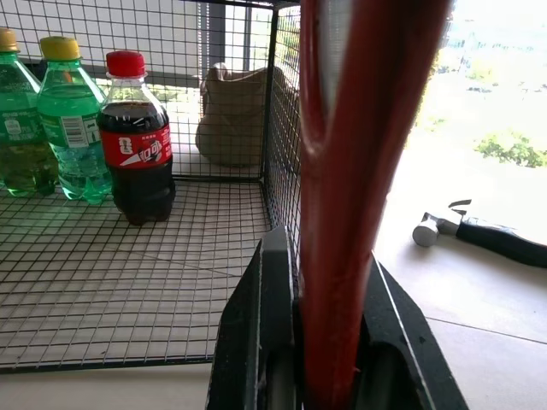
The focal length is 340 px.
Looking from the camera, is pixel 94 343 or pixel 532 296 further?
pixel 532 296

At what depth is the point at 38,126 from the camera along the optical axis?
31.8 centimetres

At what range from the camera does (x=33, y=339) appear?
217mm

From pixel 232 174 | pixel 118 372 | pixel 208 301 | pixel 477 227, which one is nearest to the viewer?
pixel 118 372

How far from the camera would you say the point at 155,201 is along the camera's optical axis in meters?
0.314

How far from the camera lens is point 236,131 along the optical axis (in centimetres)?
42.4

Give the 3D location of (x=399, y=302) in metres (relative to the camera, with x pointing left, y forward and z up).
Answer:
(-0.026, 0.067, -0.020)

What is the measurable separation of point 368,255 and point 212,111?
40.5 centimetres

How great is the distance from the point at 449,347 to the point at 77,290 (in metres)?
0.279

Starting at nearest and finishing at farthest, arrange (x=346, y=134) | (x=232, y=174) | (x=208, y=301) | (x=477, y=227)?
1. (x=346, y=134)
2. (x=208, y=301)
3. (x=477, y=227)
4. (x=232, y=174)

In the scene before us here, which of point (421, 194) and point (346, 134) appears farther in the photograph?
point (421, 194)

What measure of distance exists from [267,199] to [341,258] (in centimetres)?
33.4

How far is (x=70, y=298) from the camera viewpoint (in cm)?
24.8

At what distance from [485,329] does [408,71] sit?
28.6cm

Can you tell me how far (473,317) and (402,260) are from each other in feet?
0.249

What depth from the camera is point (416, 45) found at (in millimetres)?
40

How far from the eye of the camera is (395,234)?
0.363m

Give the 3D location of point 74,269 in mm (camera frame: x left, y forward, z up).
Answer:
(158, 272, -53)

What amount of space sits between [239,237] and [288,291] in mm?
265

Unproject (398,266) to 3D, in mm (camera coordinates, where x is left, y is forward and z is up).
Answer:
(-122, 317, -58)

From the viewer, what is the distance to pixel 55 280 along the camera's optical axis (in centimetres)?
26.1

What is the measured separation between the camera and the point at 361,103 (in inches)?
1.74

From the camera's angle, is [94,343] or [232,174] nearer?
[94,343]
